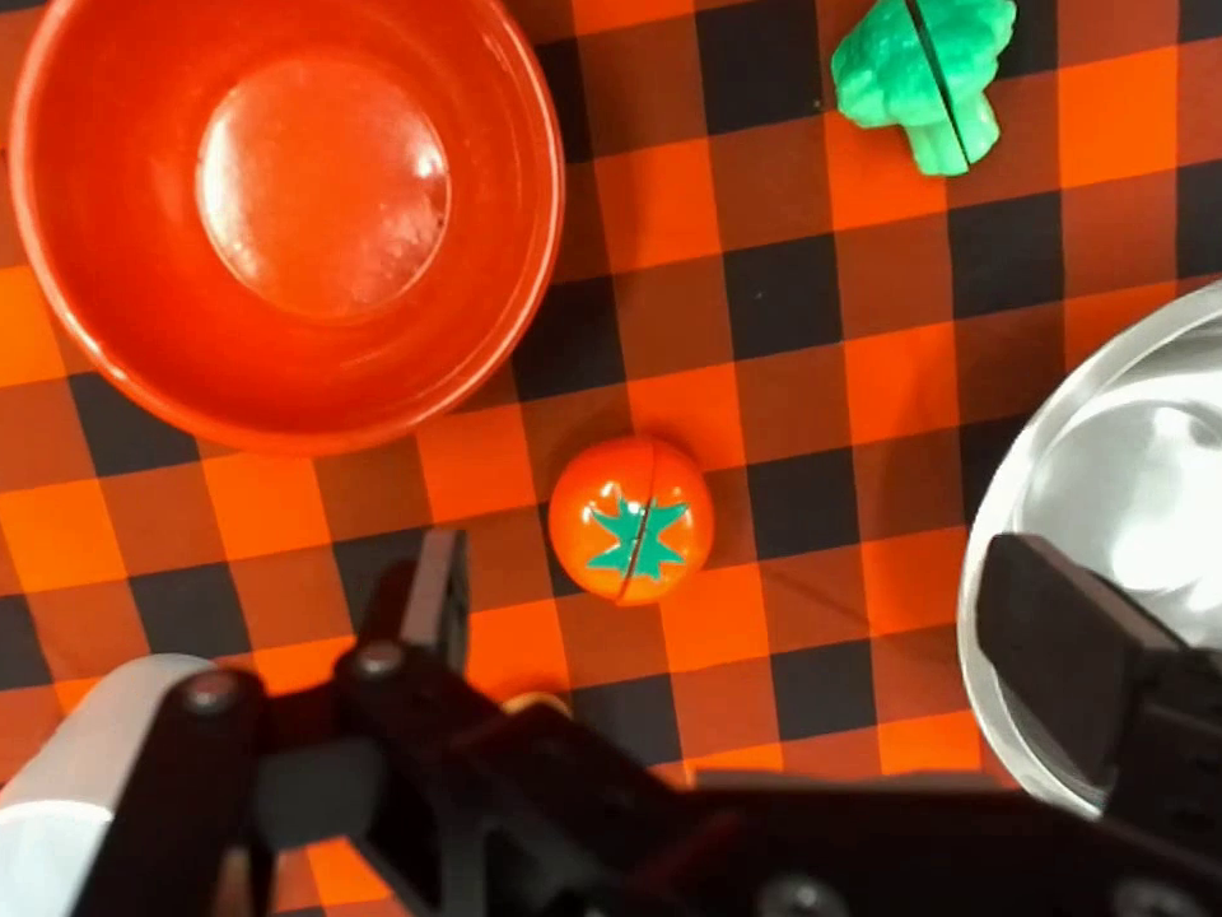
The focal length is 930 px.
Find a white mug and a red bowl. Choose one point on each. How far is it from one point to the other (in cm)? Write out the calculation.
White mug: at (74, 758), depth ≈ 30.6 cm
Red bowl: at (321, 191), depth ≈ 32.7 cm
Gap in the image plane ≈ 20.6 cm
Depth gap = 32.7 - 30.6 = 2.1 cm
Total distance = √(gap in the image plane² + depth gap²) = √(20.6² + 2.1²) = 20.7 cm
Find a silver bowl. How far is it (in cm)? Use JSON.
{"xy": [1142, 489], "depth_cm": 35.4}
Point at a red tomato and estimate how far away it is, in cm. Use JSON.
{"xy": [633, 522], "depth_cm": 31.5}
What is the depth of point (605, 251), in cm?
33.3
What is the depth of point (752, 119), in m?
0.32
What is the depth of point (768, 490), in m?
0.36
